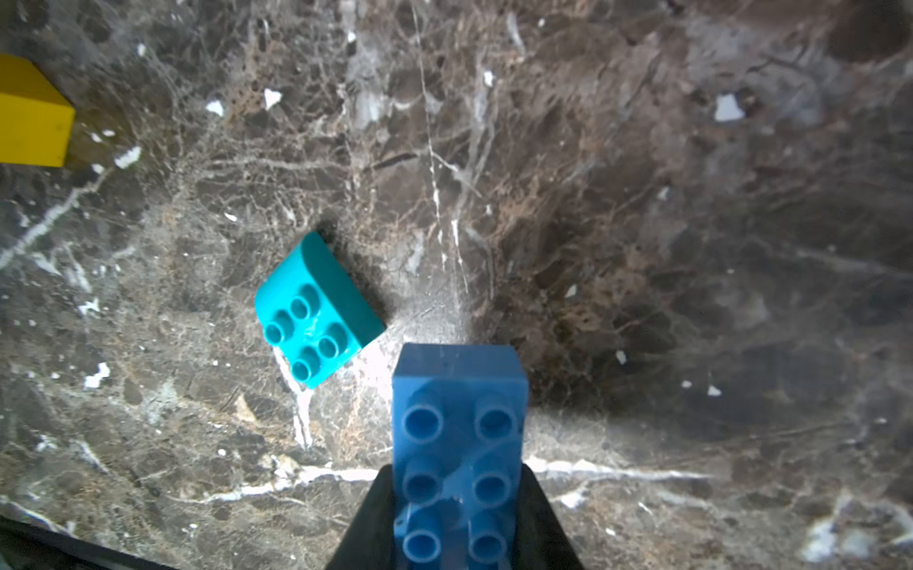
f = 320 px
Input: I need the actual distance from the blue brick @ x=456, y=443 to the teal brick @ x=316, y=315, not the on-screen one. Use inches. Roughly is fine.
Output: From the blue brick @ x=456, y=443 to the teal brick @ x=316, y=315 it is 3 inches.
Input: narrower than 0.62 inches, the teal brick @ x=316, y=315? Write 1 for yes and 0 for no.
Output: 0
